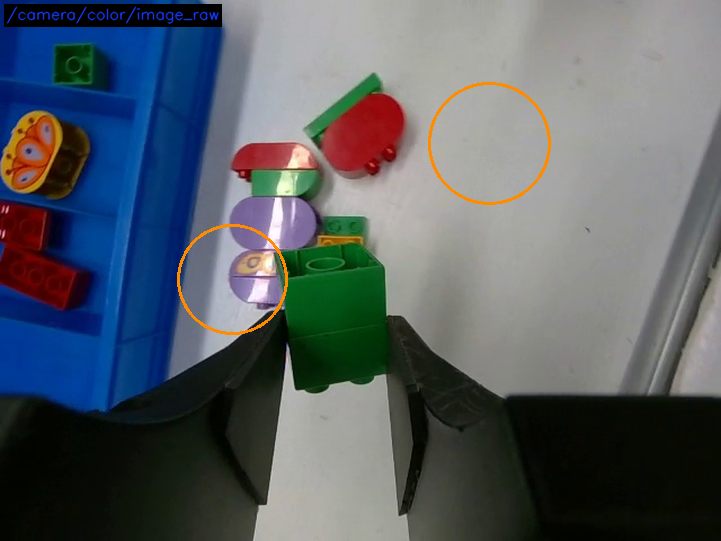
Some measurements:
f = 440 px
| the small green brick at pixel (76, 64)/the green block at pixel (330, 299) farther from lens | The small green brick. |
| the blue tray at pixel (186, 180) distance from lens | 0.34 m. |
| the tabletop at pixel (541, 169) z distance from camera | 0.33 m. |
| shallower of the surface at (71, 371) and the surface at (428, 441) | The surface at (428, 441). |
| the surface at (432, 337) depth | 0.34 m. |
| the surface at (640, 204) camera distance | 0.32 m. |
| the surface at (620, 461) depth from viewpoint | 0.03 m. |
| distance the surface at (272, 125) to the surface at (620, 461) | 0.35 m. |
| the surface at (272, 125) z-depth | 0.35 m. |
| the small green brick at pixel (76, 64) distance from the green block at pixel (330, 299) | 0.34 m. |
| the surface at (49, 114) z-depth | 0.33 m. |
